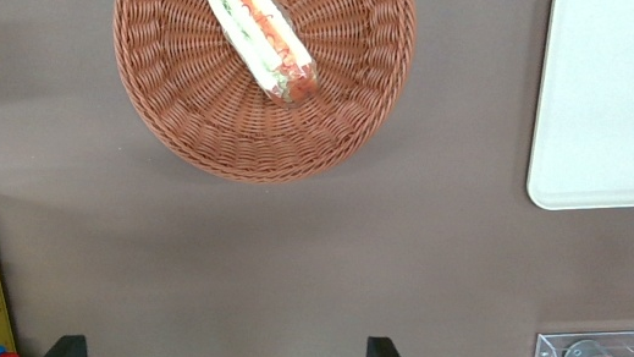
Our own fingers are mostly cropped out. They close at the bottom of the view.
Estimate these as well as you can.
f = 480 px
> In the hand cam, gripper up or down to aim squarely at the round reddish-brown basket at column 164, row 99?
Up
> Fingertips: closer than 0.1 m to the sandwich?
No
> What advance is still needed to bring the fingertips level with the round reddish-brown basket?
0.363 m
